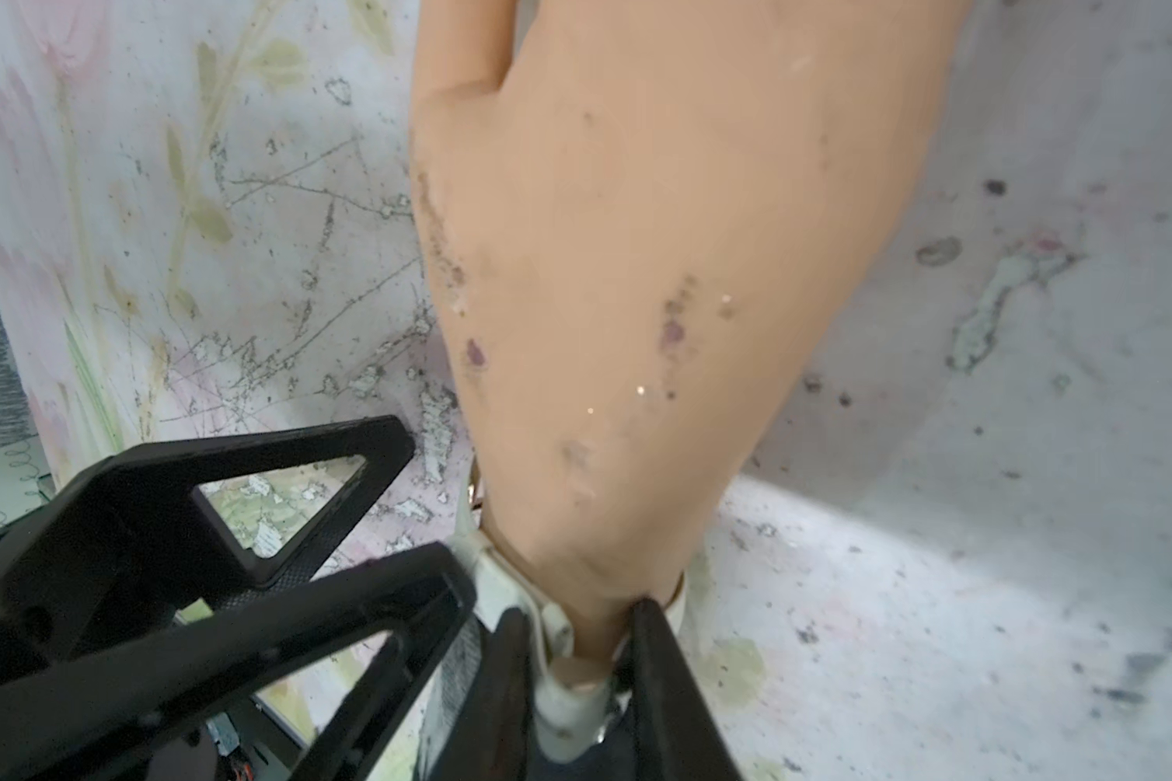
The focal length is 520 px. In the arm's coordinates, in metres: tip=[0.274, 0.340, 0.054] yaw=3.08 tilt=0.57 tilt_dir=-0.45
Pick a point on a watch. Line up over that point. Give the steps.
Watch: at (559, 696)
Going straight down, the gripper lands at: (575, 635)
Error right in the picture: about 0.002 m
Error up in the picture: about -0.004 m
Picture right, in the arm's axes = (cos(yaw), sin(yaw)) = (cos(3.08), sin(3.08)) = (-0.998, 0.062)
Picture up, in the arm's axes = (-sin(yaw), cos(yaw)) = (-0.062, -0.998)
Move = error right * picture right + error up * picture up = 0.002 * (-0.998, 0.062) + (-0.004) * (-0.062, -0.998) = (-0.002, 0.004) m
Goal = tip + move = (0.274, 0.340) + (-0.002, 0.004) = (0.272, 0.344) m
Distance to move = sqrt((-0.002)^2 + 0.004^2) = 0.004 m
Lined up before moving (within 0.02 m)? 0.004 < 0.02, so yes
